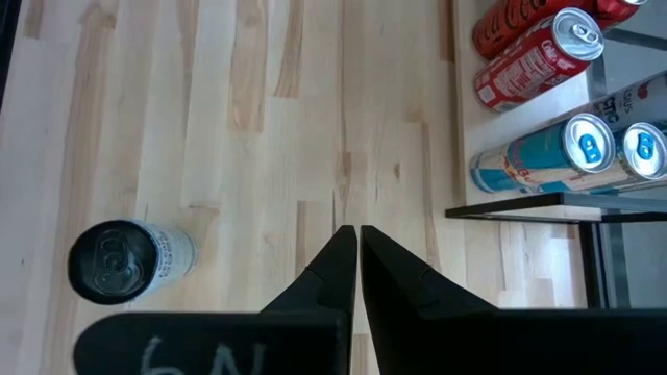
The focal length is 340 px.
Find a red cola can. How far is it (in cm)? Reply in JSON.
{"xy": [552, 52], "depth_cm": 31.8}
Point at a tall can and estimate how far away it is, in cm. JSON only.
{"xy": [561, 152], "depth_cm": 28.6}
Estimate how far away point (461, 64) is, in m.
0.436
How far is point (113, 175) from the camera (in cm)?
37.1
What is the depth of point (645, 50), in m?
1.738
